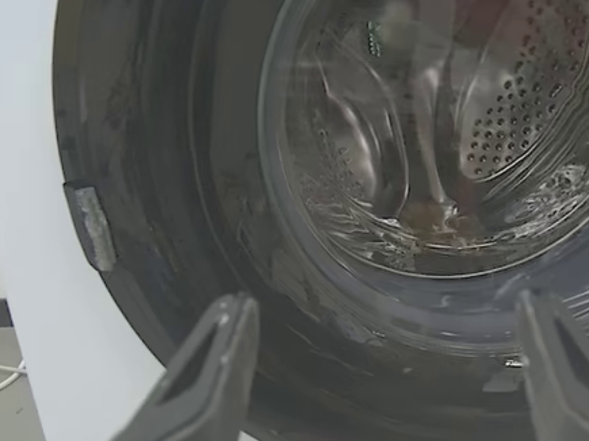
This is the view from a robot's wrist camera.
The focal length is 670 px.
The point at 336,436 is how far from the camera? [cm] -> The point at 336,436 sits about 44.3 cm away.
In this picture, how far from the camera is the point at 317,275? [cm] -> Somewhere near 43.7 cm.
ok so the point at 160,246 and the point at 507,190, which one is further away from the camera in this shot -> Looks like the point at 507,190.
At what distance from the camera does the point at 355,123 appear? [cm] -> About 43.2 cm from the camera.
Please give distance of the point at 420,353 from the point at 507,190. [cm] -> Looks like 13.1 cm.
